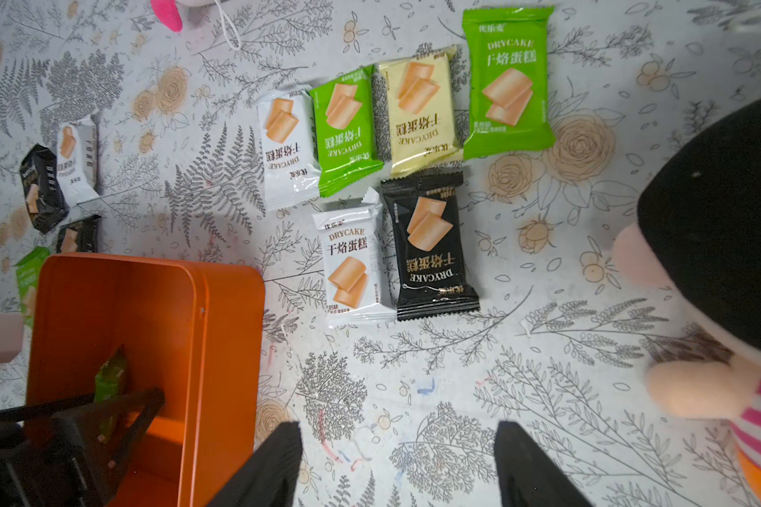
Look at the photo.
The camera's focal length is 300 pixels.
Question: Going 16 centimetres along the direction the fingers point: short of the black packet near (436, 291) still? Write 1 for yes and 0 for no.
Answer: 0

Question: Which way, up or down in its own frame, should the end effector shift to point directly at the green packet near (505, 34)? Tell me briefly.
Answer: It's up in the gripper's frame.

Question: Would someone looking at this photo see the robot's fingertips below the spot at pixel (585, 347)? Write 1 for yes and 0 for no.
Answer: 1.

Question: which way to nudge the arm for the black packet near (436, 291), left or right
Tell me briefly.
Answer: The black packet near (436, 291) lies to the gripper's right.

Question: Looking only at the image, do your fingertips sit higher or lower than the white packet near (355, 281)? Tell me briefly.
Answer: In the image, the fingertips appear lower than the white packet near (355, 281).

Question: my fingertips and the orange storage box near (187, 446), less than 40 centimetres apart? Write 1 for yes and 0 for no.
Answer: 1

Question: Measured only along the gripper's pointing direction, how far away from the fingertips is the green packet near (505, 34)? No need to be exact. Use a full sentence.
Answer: The fingertips would draw even with the green packet near (505, 34) after a forward move of 16 centimetres.

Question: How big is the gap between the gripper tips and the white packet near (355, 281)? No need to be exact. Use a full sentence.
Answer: The distance from the fingertips to the white packet near (355, 281) is 12 centimetres.

